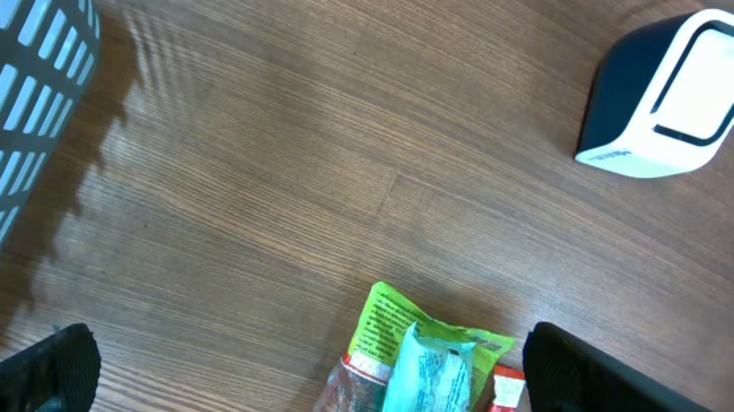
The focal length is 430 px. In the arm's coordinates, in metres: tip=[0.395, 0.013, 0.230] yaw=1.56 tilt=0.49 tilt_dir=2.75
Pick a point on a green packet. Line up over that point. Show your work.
Green packet: at (389, 315)
Where the gripper would land: (251, 236)
Error right in the image ≈ 0.107 m
Error up in the image ≈ -0.061 m
Image right, in the arm's axes = (cos(yaw), sin(yaw)) = (cos(1.56), sin(1.56)) = (0.011, 1.000)
Image up, in the arm's axes = (-sin(yaw), cos(yaw)) = (-1.000, 0.011)
Move = error right × image right + error up × image up = 0.107 × (0.011, 1.000) + (-0.061) × (-1.000, 0.011) = (0.062, 0.106) m
Target = tip + move = (0.395, 0.013) + (0.062, 0.106) = (0.457, 0.119) m
Distance to move = √(0.062² + 0.106²) = 0.123 m
Lined up before the move (within 0.02 m)? 0.123 ≥ 0.02, so no
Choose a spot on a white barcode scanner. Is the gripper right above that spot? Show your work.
White barcode scanner: at (659, 116)
Where the gripper would land: (251, 236)
Error right in the image ≈ 0.304 m
Error up in the image ≈ 0.094 m
Image right, in the arm's axes = (cos(yaw), sin(yaw)) = (cos(1.56), sin(1.56)) = (0.011, 1.000)
Image up, in the arm's axes = (-sin(yaw), cos(yaw)) = (-1.000, 0.011)
Move = error right × image right + error up × image up = 0.304 × (0.011, 1.000) + 0.094 × (-1.000, 0.011) = (-0.091, 0.305) m
Target = tip + move = (0.395, 0.013) + (-0.091, 0.305) = (0.304, 0.318) m
Distance to move = √((-0.091)² + 0.305²) = 0.318 m
Lined up (within 0.02 m)? 0.318 ≥ 0.02, so no
